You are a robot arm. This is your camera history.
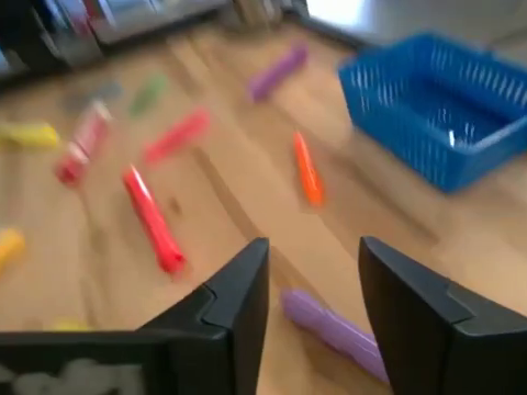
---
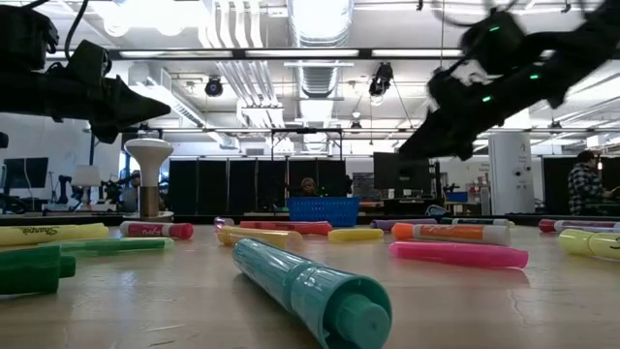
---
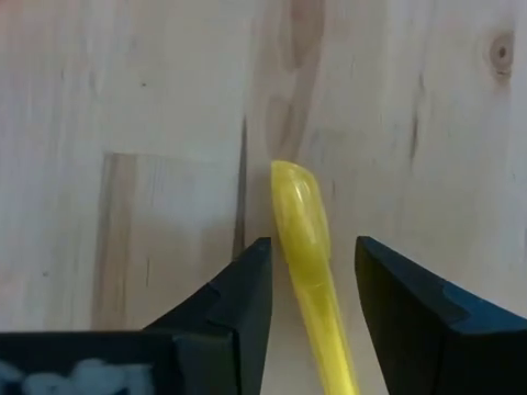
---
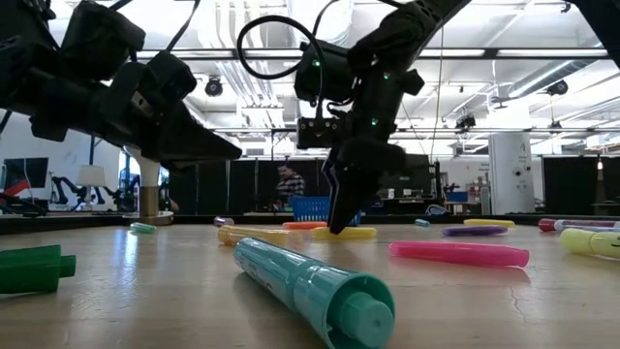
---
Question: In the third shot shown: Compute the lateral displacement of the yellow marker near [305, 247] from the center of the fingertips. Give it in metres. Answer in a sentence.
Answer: It comes to 0.005 m to the left.

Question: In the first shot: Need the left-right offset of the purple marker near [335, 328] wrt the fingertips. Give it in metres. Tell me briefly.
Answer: 0.018 m to the right, roughly.

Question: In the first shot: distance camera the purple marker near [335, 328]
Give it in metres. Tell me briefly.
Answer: Close to 0.208 m.

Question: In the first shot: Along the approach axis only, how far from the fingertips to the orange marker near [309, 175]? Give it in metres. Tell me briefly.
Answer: Around 0.192 m forward.

